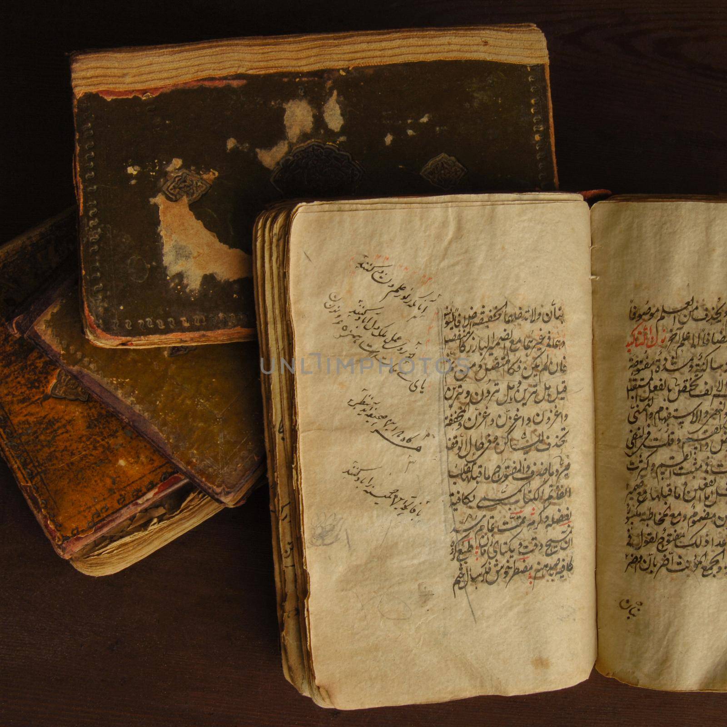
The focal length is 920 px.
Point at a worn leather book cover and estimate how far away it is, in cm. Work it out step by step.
Location: (275, 148)
Edges: (82, 225), (547, 61)
Size in pixels = sqrt((547 - 82)^2 + (225 - 61)^2) = 493 px
Physical size: about 21.3 cm
Depth = focal length * physical size / size in pixels = 920 * 21.3 / 493 = 39.7 cm
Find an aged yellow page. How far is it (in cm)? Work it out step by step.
Location: (443, 445)
Edges: (439, 202), (450, 696)
Size in pixels = sqrt((450 - 439)^2 + (696 - 202)^2) = 494 px
Physical size: about 20.7 cm
Depth = focal length * physical size / size in pixels = 920 * 20.7 / 494 = 38.6 cm
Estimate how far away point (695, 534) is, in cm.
39.5
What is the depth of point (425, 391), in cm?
38.5
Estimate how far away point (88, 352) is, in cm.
41.1
